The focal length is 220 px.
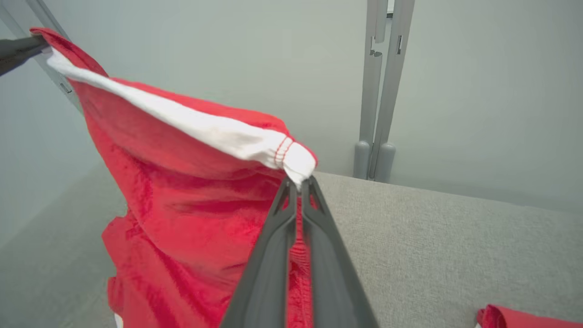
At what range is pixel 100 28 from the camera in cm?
66.1

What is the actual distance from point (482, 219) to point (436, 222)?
0.066 metres

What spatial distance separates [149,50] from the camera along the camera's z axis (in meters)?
0.660

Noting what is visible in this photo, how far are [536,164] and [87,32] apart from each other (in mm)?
1307

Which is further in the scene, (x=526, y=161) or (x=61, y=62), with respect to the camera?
(x=526, y=161)

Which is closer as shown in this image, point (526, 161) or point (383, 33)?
point (383, 33)

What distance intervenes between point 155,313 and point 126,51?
0.788m

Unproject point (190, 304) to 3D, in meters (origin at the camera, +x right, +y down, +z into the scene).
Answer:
(-0.104, 0.147, 0.230)

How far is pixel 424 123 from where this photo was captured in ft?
1.720

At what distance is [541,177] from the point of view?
19.92 inches

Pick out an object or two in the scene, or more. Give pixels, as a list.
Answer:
- white waistband (205, 127)

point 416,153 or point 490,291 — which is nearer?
point 490,291

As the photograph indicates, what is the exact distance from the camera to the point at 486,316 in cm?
19.4

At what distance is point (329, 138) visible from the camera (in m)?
0.659

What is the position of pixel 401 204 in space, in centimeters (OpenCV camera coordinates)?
(16.4, 6.0, 32.7)

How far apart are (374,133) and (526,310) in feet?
1.470

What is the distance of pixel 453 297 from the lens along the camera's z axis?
229 millimetres

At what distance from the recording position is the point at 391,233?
29.1cm
